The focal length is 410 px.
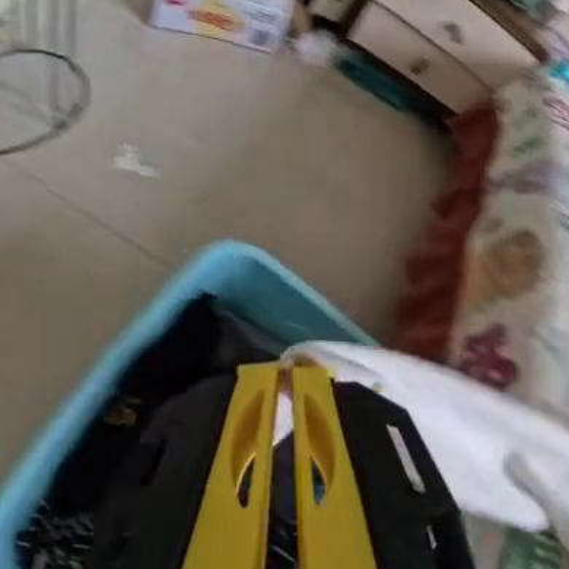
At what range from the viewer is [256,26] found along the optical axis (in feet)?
3.696

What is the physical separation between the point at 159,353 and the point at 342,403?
0.405m

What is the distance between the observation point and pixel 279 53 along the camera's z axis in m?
1.225

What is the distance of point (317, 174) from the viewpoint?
1.009m

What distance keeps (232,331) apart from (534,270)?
42.3 centimetres

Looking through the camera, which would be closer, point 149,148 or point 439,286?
point 439,286

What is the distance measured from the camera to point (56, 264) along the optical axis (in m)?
0.668

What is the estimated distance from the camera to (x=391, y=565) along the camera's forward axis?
5.9 centimetres

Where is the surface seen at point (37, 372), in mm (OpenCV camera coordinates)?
(-399, 127, 578)

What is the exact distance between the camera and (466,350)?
1.618ft

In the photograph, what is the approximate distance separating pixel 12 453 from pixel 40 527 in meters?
0.202

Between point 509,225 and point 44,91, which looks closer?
point 509,225

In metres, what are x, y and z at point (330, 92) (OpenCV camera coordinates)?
(0.139, -0.599, 1.215)

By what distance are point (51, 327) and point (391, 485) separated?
2.233 ft

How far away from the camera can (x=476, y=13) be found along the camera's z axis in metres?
0.991

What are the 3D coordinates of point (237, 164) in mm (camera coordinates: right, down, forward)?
(-107, -277, 927)

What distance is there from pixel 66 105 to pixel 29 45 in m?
0.298

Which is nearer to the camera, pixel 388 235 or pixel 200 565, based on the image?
pixel 200 565

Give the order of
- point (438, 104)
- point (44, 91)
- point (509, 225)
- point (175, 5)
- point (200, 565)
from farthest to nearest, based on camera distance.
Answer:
point (438, 104) → point (175, 5) → point (44, 91) → point (509, 225) → point (200, 565)

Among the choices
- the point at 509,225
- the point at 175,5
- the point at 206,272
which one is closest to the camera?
the point at 206,272

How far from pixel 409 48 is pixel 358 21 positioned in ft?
0.589

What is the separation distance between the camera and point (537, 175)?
0.669 metres

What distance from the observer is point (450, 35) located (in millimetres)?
1077
